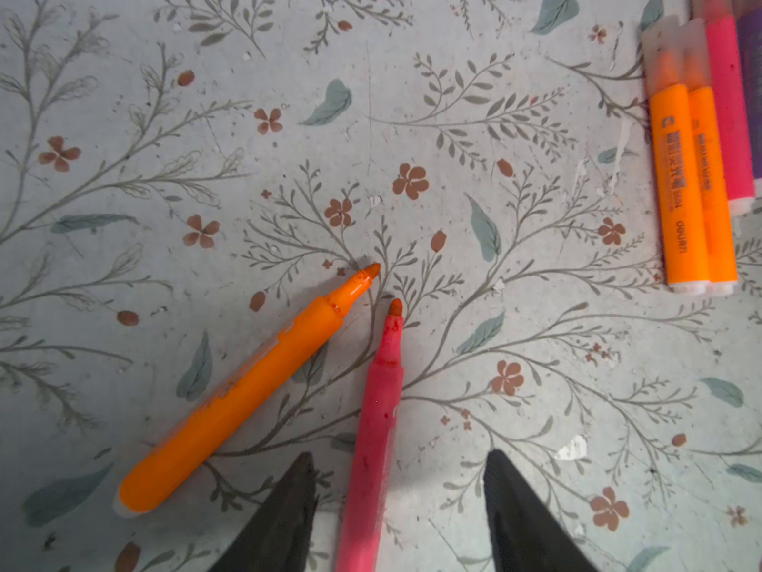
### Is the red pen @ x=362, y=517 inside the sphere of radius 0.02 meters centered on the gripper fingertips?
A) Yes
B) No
B

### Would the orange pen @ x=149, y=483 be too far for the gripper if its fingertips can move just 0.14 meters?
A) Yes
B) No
B

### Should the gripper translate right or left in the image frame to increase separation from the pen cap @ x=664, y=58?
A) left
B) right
A

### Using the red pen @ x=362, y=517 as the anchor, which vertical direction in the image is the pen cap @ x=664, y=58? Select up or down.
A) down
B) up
B

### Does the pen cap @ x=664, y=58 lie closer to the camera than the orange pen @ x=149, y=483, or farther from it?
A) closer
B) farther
B

